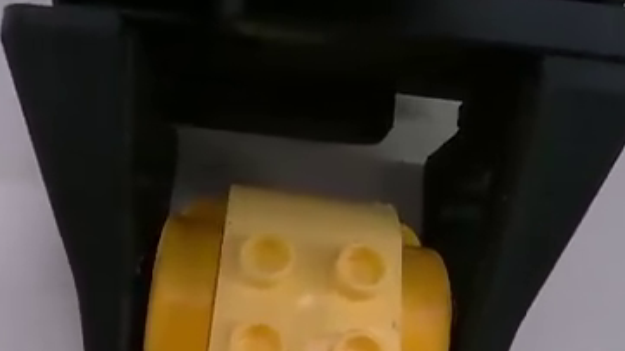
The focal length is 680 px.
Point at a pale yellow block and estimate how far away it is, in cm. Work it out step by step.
Position in the image: (305, 317)
Opposite edges: (217, 290), (400, 314)
Apparent size = sqrt((400 - 217)^2 + (314 - 290)^2) = 185 px
Actual size: about 3.2 cm
Depth = focal length * actual size / apparent size = 680 * 3.2 / 185 = 11.8 cm
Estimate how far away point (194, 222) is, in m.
0.13
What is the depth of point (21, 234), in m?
0.15
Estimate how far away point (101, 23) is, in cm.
9.9
